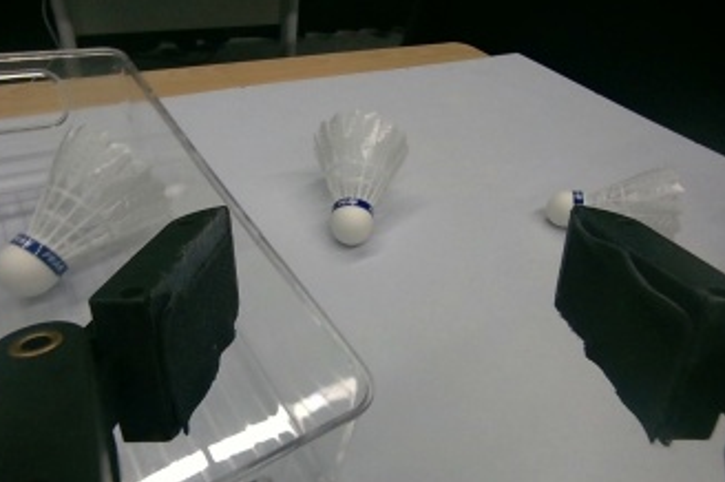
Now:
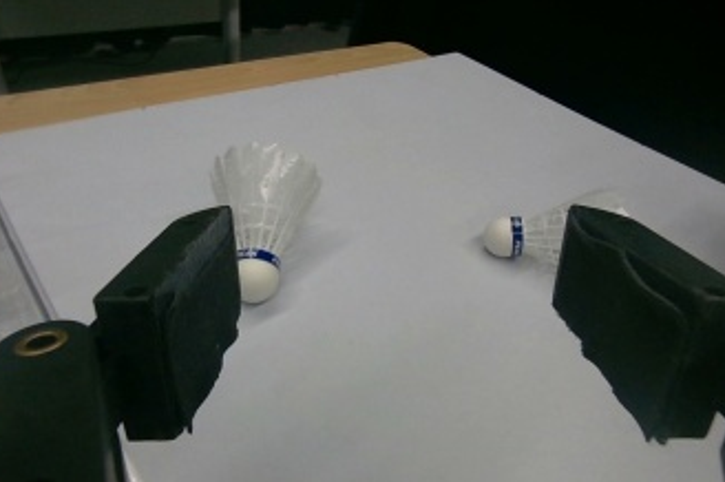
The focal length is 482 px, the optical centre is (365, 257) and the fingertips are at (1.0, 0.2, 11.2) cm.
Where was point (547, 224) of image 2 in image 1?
[606, 198]
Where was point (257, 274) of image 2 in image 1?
[356, 219]
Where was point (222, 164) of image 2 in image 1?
[327, 128]
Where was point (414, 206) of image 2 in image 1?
[482, 181]
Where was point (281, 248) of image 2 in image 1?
[375, 201]
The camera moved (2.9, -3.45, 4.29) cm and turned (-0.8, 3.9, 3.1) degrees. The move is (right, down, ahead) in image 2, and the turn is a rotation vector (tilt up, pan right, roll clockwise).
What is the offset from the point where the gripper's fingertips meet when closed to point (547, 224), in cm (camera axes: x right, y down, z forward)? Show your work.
In image 1: (606, 198)
Lens distortion: small
With the camera's turn undone = (606, 198) rotated by (0.8, -3.9, -3.1) degrees = (563, 181)
Parallax in y = 181 - 224 = -43 px
Pixels from centre = 181 - 257 = -76 px
Depth = (focal length * move down - pixels from centre * move ahead) / parallax = (482 * (-3.45) - (-76) * 4.29) / (-43) = (-1662.9 - (-326.04)) / (-43) = -1336.86 / (-43) = 31.1 cm
Right of the camera = (x - centre x) * depth / focal length = (547 - 365) * 31.1 / 482 = 11.7 cm
Down from the camera = (y - centre y) * depth / focal length = (224 - 257) * 31.1 / 482 = -2.1 cm
From the fingertips = (right, down, depth) - fingertips = (11.7, -2.1, 31.1) - (1.0, 0.2, 11.2) = (10.7, -2.3, 19.9) cm
Would closing now pinch that exact spot? no
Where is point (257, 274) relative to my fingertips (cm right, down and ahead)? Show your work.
In image 1: (356, 219)
Lens distortion: small
With the camera's turn undone = (356, 219) rotated by (0.8, -3.9, -3.1) degrees = (321, 214)
Parallax in x = 321 - 257 = 64 px
Pixels from centre = 321 - 365 = -44 px
Depth = (focal length * move right - pixels from centre * move ahead) / parallax = (482 * 2.9 - (-44) * 4.29) / 64 = (1397.8 - (-188.76)) / 64 = 1586.56 / 64 = 24.8 cm
Right of the camera = (x - centre x) * depth / focal length = (257 - 365) * 24.8 / 482 = -5.6 cm
Down from the camera = (y - centre y) * depth / focal length = (274 - 257) * 24.8 / 482 = 0.9 cm
From the fingertips = (right, down, depth) - fingertips = (-5.6, 0.9, 24.8) - (1.0, 0.2, 11.2) = (-6.6, 0.7, 13.6) cm
Would closing now pinch that exact spot? no
